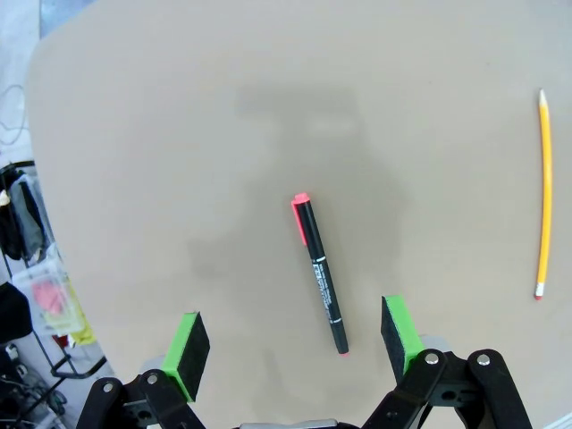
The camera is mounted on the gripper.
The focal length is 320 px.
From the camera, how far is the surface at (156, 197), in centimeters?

24.4 cm from the camera.

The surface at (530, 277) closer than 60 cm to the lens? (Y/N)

Y.

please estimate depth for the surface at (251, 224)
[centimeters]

The surface at (251, 224) sits about 24.2 cm away.

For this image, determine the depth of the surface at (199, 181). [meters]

0.239 m.

